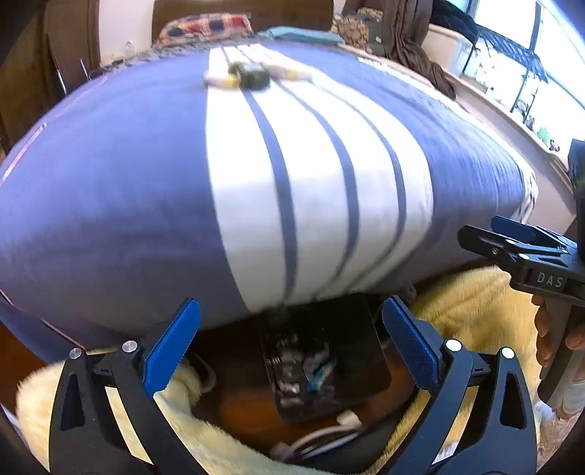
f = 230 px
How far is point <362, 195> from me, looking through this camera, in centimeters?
16.8 cm
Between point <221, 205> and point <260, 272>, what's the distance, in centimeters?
6.4 cm
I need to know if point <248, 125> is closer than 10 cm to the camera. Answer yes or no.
no
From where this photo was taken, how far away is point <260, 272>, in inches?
6.9 in
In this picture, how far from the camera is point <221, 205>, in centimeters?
14.0 cm
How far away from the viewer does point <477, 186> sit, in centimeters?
21.6 cm
